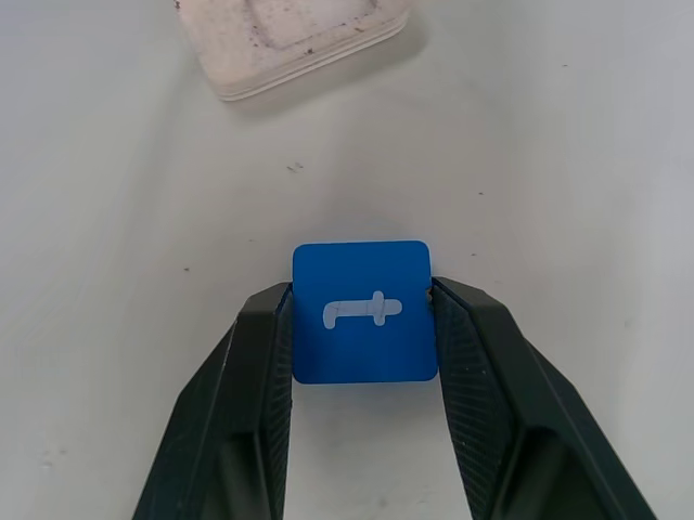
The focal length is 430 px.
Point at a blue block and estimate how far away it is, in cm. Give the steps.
Position in the image: (362, 311)
Edge pixels: (361, 242), (366, 382)
Apparent size = √((366 - 361)² + (382 - 242)²) = 140 px
Actual size ≈ 3.1 cm
Depth = focal length · actual size / apparent size = 430 · 3.1 / 140 = 9.5 cm
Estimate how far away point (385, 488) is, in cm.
9.4
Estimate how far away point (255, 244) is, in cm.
12.0
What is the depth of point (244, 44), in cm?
11.9
